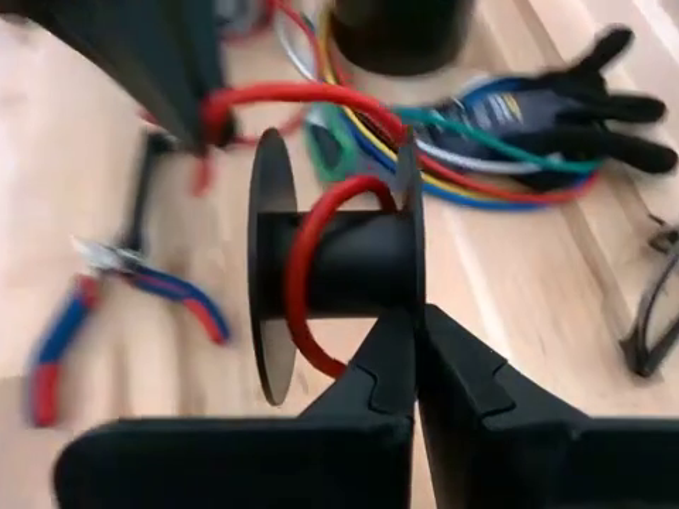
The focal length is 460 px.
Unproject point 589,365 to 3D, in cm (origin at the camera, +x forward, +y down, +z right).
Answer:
(24.5, 6.1, 13.8)

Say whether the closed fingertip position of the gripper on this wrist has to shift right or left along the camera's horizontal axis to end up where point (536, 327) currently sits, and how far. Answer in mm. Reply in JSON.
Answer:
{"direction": "right", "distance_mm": 95}

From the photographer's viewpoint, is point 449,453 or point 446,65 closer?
point 449,453

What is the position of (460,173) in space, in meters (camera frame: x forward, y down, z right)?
(0.290, -0.052, 0.078)

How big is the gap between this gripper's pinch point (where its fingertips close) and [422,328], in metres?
0.019

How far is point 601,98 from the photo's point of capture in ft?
0.938

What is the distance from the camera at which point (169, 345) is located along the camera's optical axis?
0.257 meters

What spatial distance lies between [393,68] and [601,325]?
0.725 feet

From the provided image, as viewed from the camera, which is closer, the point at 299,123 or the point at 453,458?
the point at 453,458

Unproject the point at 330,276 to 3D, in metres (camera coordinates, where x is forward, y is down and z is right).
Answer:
(0.116, 0.005, -0.002)

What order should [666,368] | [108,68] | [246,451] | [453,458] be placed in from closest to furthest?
[246,451] → [453,458] → [108,68] → [666,368]

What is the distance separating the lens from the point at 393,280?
115 millimetres

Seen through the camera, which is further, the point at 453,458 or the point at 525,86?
the point at 525,86

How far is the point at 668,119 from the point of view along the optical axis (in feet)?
1.037

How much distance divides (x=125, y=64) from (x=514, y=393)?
0.416ft

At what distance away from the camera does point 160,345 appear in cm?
25.7

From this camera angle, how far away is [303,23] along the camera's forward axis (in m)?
0.360

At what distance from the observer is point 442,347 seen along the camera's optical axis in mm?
81

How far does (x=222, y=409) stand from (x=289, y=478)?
22.3cm

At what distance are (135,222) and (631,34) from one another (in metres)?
0.340

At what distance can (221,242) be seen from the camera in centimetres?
28.4

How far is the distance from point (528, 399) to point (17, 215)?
32.8cm

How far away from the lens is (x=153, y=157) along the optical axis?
0.303 metres

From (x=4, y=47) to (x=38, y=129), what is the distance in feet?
0.301

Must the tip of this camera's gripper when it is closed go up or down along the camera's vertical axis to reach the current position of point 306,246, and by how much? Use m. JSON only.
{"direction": "up", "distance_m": 0.020}

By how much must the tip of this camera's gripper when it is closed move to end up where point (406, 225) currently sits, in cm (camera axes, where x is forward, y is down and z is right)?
(1.0, -2.6, 0.0)

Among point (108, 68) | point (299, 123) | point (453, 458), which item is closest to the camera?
point (453, 458)
